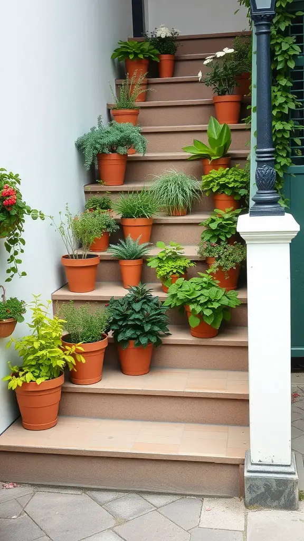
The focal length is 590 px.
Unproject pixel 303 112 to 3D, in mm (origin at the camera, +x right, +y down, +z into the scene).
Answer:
(1105, -1148, 4285)

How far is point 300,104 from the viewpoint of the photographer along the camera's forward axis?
13.3ft

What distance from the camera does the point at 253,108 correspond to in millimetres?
3885

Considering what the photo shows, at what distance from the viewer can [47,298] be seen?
3.79 m

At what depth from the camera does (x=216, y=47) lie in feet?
19.7

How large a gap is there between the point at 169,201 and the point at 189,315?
3.58 feet

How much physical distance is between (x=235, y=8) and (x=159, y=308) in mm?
4990

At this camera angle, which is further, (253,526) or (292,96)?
(292,96)

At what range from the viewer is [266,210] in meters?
2.61

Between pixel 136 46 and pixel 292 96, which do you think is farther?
pixel 136 46

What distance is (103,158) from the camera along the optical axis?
14.8 ft

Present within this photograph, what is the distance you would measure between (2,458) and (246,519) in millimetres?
1292

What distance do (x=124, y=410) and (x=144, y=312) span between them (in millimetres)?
564

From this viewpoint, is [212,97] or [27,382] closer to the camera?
[27,382]

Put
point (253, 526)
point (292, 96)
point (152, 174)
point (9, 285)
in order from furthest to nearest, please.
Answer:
1. point (152, 174)
2. point (292, 96)
3. point (9, 285)
4. point (253, 526)

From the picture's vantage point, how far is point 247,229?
101 inches

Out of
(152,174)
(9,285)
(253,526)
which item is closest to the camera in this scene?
(253,526)

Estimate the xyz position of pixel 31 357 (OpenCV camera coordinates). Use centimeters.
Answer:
(-64, 46, 312)

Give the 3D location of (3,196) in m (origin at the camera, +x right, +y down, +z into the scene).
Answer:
(-0.71, -0.35, 2.80)

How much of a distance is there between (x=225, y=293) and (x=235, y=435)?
85 cm

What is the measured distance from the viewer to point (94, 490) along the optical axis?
119 inches

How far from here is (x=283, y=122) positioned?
404 centimetres

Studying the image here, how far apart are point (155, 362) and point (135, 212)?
1078 millimetres
